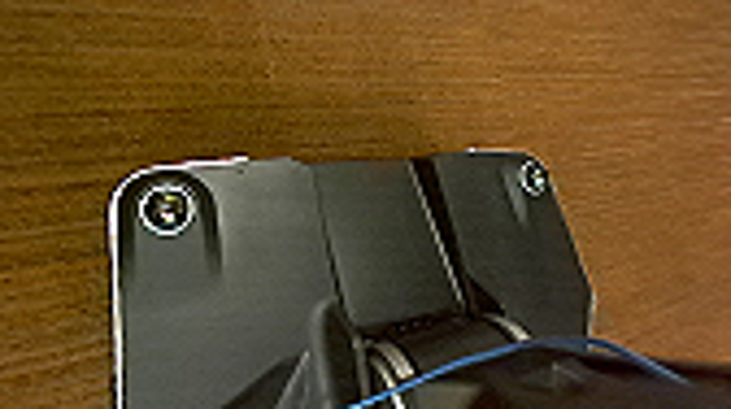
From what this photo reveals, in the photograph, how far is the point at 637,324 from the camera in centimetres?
104.6

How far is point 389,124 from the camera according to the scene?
2.881 ft

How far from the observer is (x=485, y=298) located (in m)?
0.546

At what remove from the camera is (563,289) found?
0.617 m

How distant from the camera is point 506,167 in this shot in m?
0.642

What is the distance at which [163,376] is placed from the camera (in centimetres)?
39.6

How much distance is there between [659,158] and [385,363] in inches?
46.17

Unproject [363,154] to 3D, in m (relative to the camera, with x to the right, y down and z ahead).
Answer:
(-0.004, -0.098, 0.775)

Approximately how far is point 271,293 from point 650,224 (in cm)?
112.4

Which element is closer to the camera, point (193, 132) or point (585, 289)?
point (585, 289)

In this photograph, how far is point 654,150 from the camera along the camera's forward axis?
45.43 inches

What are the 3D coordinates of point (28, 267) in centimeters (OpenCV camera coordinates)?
(-50.5, 9.5, 59.2)

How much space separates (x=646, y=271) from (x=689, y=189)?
0.337 meters

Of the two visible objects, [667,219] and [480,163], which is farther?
[667,219]

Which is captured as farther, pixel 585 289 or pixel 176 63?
pixel 176 63

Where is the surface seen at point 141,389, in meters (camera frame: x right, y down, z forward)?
(-0.219, 0.181, 0.386)

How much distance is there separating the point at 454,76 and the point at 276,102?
439 mm

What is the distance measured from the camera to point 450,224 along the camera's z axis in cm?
57.0

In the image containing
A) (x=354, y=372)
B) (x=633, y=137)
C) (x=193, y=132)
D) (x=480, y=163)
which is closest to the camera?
(x=354, y=372)

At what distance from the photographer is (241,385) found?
412mm

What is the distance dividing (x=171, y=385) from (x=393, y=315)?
10.36 inches

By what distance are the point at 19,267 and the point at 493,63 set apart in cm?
103.6

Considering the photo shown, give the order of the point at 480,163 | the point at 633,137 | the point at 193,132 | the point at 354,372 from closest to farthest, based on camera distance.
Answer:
the point at 354,372 < the point at 480,163 < the point at 193,132 < the point at 633,137
